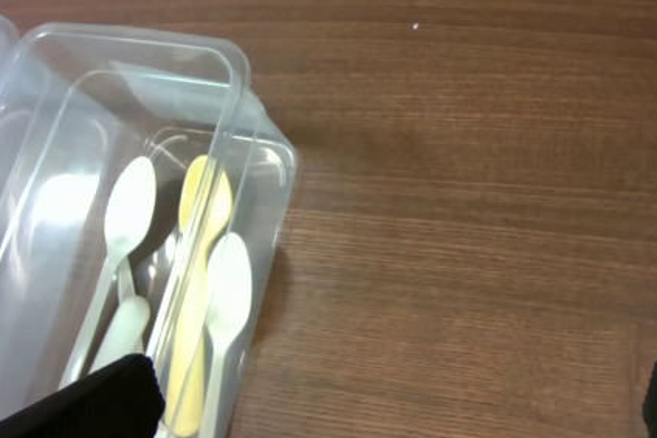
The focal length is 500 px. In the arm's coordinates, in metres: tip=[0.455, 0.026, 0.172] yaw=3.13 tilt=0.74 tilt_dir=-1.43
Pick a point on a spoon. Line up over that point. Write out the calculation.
Spoon: at (135, 189)
Where the gripper would land: (448, 362)
Offset right in the picture ~ -0.186 m
Offset up in the picture ~ 0.098 m
Picture right, in the arm's axes = (cos(yaw), sin(yaw)) = (cos(3.13), sin(3.13)) = (-1.000, 0.012)
Picture up, in the arm's axes = (-sin(yaw), cos(yaw)) = (-0.012, -1.000)
Move = offset right * picture right + offset up * picture up = -0.186 * (-1.000, 0.012) + 0.098 * (-0.012, -1.000) = (0.185, -0.100) m
New position = tip + move = (0.455, 0.026) + (0.185, -0.100) = (0.640, -0.074) m
Distance to move = sqrt(0.185**2 + (-0.100)**2) = 0.210 m
Lined up before the move (within 0.02 m)? 0.210 >= 0.02, so no
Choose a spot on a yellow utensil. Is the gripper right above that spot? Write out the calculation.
Yellow utensil: at (183, 401)
Where the gripper would land: (448, 362)
Offset right in the picture ~ -0.144 m
Offset up in the picture ~ -0.023 m
Picture right, in the arm's axes = (cos(yaw), sin(yaw)) = (cos(3.13), sin(3.13)) = (-1.000, 0.012)
Picture up, in the arm's axes = (-sin(yaw), cos(yaw)) = (-0.012, -1.000)
Move = offset right * picture right + offset up * picture up = -0.144 * (-1.000, 0.012) + (-0.023) * (-0.012, -1.000) = (0.144, 0.021) m
New position = tip + move = (0.455, 0.026) + (0.144, 0.021) = (0.599, 0.047) m
Distance to move = sqrt(0.144**2 + 0.021**2) = 0.146 m
Lined up (within 0.02 m)? 0.146 >= 0.02, so no
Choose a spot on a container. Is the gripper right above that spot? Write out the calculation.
Container: at (101, 96)
Where the gripper would land: (448, 362)
Offset right in the picture ~ -0.201 m
Offset up in the picture ~ 0.149 m
Picture right, in the arm's axes = (cos(yaw), sin(yaw)) = (cos(3.13), sin(3.13)) = (-1.000, 0.012)
Picture up, in the arm's axes = (-sin(yaw), cos(yaw)) = (-0.012, -1.000)
Move = offset right * picture right + offset up * picture up = -0.201 * (-1.000, 0.012) + 0.149 * (-0.012, -1.000) = (0.199, -0.151) m
New position = tip + move = (0.455, 0.026) + (0.199, -0.151) = (0.654, -0.125) m
Distance to move = sqrt(0.199**2 + (-0.151)**2) = 0.250 m
Lined up (within 0.02 m)? 0.250 >= 0.02, so no
